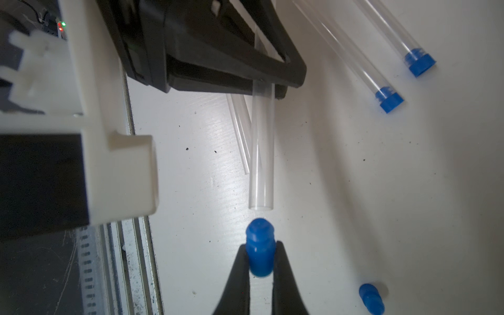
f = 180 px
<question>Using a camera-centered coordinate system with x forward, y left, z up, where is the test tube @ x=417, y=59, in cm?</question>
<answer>(15.4, -14.1, 7.7)</answer>
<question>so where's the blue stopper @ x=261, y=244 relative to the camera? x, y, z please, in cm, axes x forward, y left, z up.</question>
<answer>(8.3, -0.3, -4.0)</answer>
